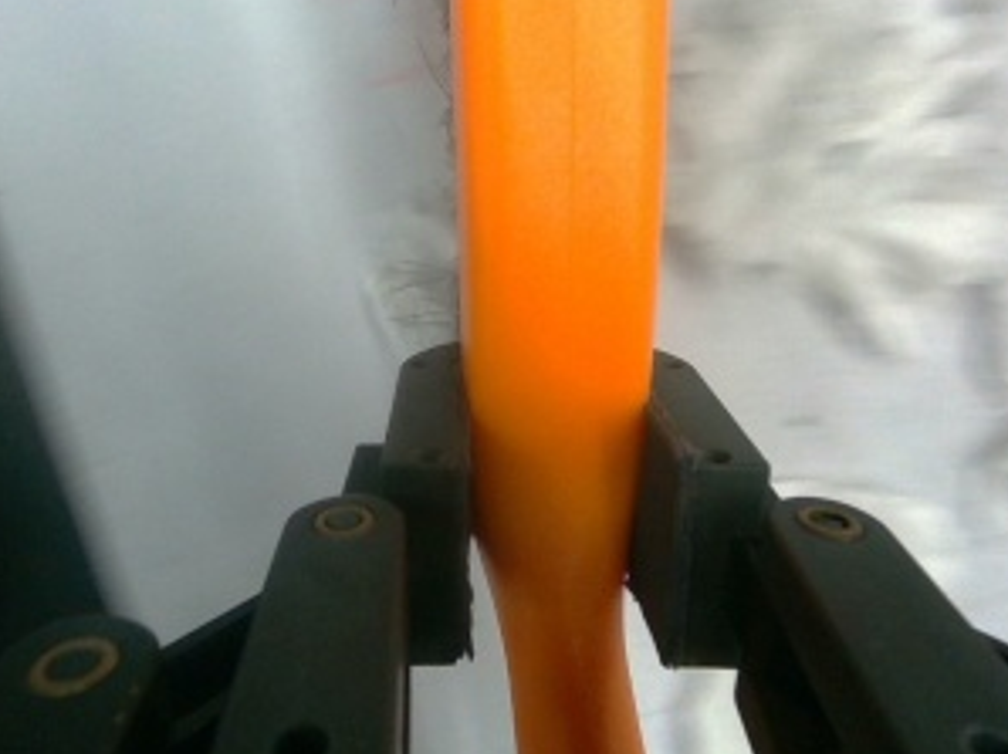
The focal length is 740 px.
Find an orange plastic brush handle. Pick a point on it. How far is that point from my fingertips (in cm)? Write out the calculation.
Where the fingertips would meet: at (533, 407), depth ≈ 11.2 cm
Orange plastic brush handle: at (559, 18), depth ≈ 7.5 cm
Ahead = object depth - fingertip depth = 7.5 - 11.2 = -3.7 cm
Right of the fingertips ≈ 0.0 cm
Down from the fingertips ≈ -4.2 cm
Straight-line distance = √(ahead² + right² + down²) = √((-3.7)² + 0.0² + (-4.2)²) = 5.6 cm
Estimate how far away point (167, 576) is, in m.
0.161
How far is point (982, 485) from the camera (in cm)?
15.9
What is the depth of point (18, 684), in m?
0.054
